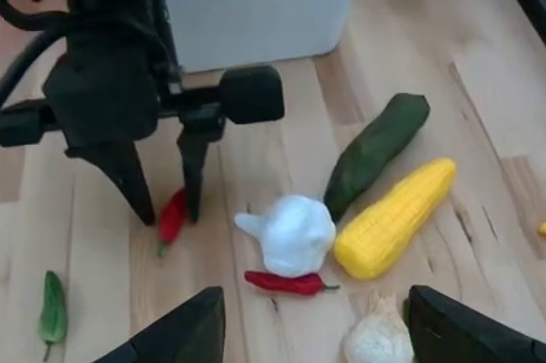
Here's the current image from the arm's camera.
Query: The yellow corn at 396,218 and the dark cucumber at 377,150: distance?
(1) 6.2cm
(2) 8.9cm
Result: 1
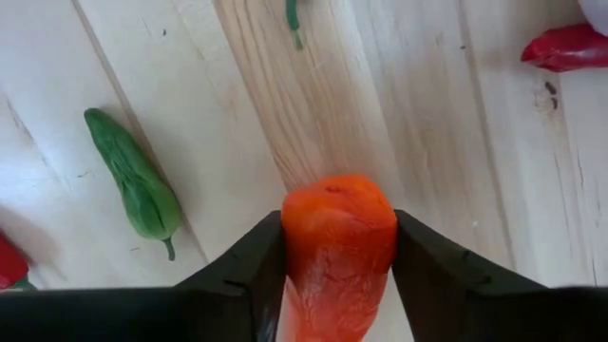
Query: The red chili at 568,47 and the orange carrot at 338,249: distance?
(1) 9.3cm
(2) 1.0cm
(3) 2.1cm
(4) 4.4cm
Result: 1
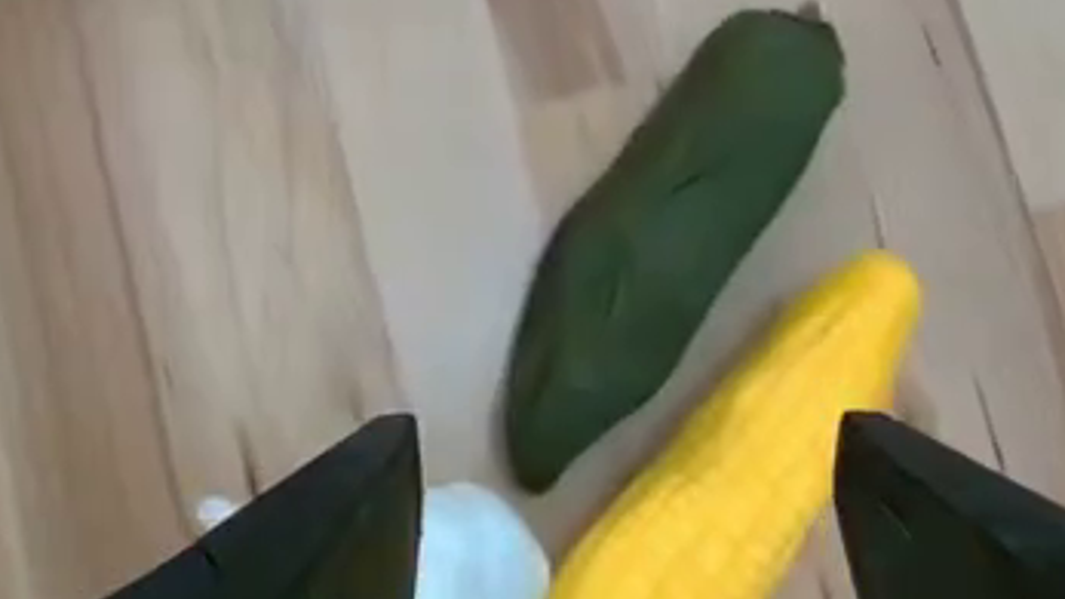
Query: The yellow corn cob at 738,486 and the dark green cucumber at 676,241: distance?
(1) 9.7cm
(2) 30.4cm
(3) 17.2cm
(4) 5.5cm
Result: 4
